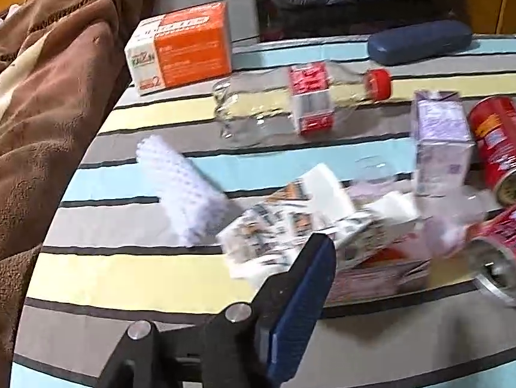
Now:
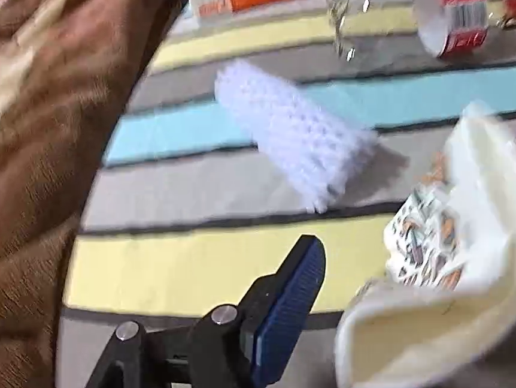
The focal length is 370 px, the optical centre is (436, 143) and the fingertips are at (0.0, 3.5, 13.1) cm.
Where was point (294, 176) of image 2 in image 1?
[175, 223]
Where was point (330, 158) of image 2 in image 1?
[192, 212]
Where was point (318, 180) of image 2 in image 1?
[185, 226]
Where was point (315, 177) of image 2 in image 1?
[183, 224]
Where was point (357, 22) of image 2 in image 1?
[240, 106]
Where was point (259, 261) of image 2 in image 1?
[151, 279]
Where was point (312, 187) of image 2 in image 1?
[182, 230]
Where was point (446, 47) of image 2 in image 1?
[301, 128]
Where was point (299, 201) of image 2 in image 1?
[176, 240]
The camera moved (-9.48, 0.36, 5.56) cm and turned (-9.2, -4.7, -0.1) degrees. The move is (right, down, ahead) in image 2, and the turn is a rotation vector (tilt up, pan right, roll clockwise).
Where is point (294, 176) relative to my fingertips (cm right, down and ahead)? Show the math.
In image 1: (175, 223)
Lens distortion: too large to triangulate
Depth by eye ≈ 17.0 cm
Right of the camera ≈ -6.9 cm
Down from the camera ≈ 1.6 cm
Offset = (right, down, depth) − fingertips = (-6.9, 1.6, 17.0) − (0.0, 3.5, 13.1) = (-6.9, -1.9, 3.9) cm
Is that point where the fingertips would close? no
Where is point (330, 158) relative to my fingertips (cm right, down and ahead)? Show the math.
In image 1: (192, 212)
Lens distortion: too large to triangulate
Depth by eye ≈ 16.3 cm
Right of the camera = (x − centre x) × depth / focal length = (330 − 436) × 16.3 / 370 = -4.7 cm
Down from the camera = (y − centre y) × depth / focal length = (158 − 143) × 16.3 / 370 = 0.7 cm
Offset = (right, down, depth) − fingertips = (-4.7, 0.7, 16.3) − (0.0, 3.5, 13.1) = (-4.7, -2.8, 3.2) cm
Is that point where the fingertips would close? no
